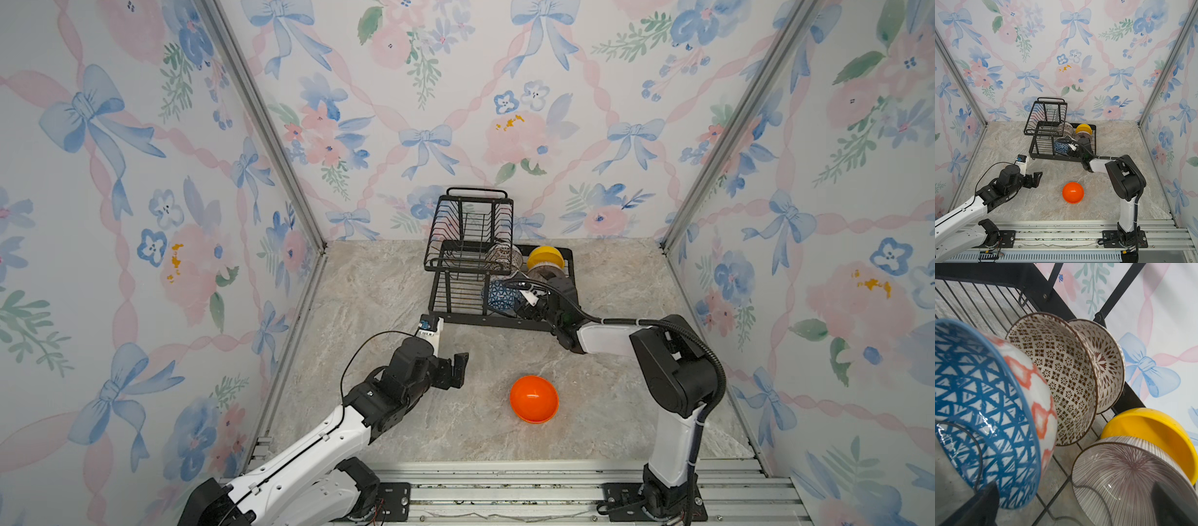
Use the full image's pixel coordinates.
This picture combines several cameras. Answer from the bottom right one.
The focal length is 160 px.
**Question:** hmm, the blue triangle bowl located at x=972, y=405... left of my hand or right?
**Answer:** left

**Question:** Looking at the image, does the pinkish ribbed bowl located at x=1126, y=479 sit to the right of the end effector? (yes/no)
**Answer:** yes

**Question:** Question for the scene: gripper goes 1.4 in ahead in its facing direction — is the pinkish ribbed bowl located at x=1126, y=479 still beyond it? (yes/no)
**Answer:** yes

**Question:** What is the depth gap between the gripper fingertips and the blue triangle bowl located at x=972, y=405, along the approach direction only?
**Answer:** 6.6 cm

